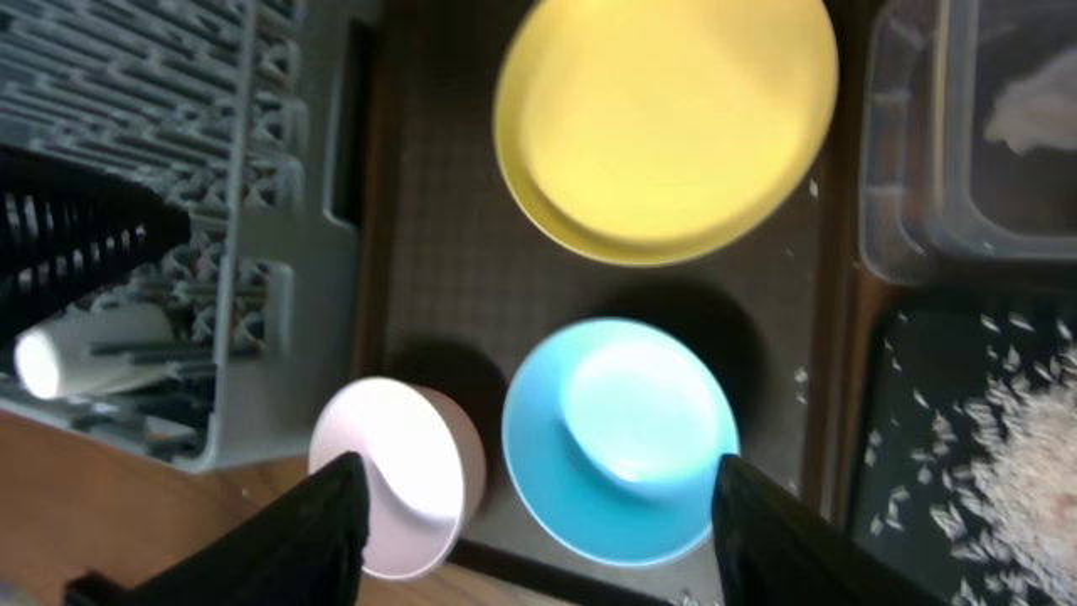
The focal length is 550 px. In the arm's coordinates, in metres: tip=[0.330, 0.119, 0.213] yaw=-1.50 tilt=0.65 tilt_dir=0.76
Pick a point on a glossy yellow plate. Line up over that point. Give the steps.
Glossy yellow plate: at (663, 110)
Where the gripper would land: (709, 390)
Offset right in the picture ≈ -0.025 m
Offset up in the picture ≈ 0.155 m
Picture right, in the arm's axes = (cos(yaw), sin(yaw)) = (cos(-1.50), sin(-1.50)) = (0.071, -0.997)
Picture up, in the arm's axes = (-sin(yaw), cos(yaw)) = (0.997, 0.071)
Move = offset right × picture right + offset up × picture up = -0.025 × (0.071, -0.997) + 0.155 × (0.997, 0.071) = (0.153, 0.036) m
Goal = tip + move = (0.330, 0.119) + (0.153, 0.036) = (0.483, 0.155) m
Length of the move = √(0.153² + 0.036²) = 0.157 m
Lined up already (within 0.02 m)? 0.157 ≥ 0.02, so no
